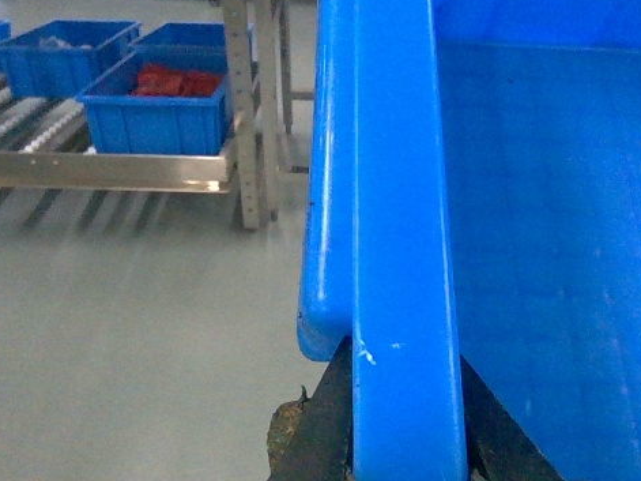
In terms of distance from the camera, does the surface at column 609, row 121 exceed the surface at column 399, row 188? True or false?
True
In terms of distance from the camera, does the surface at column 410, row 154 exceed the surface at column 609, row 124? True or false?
False
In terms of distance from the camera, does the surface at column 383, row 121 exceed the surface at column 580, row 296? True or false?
False
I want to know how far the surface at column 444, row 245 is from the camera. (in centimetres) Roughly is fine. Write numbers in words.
Eight centimetres
